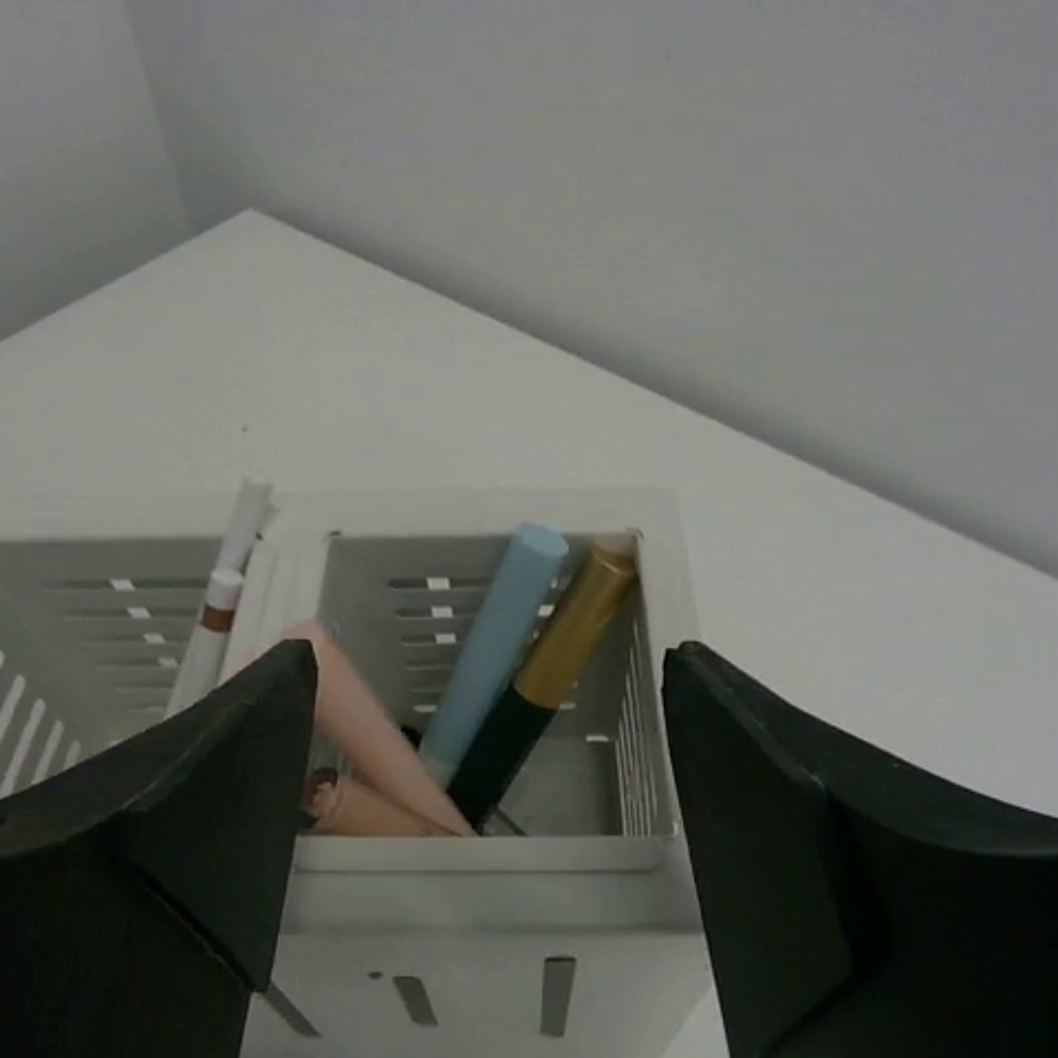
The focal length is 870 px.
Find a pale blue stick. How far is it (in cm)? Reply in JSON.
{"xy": [536, 552], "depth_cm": 20.5}
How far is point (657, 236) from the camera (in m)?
0.40
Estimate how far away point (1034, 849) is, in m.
0.06
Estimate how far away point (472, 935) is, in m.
0.15
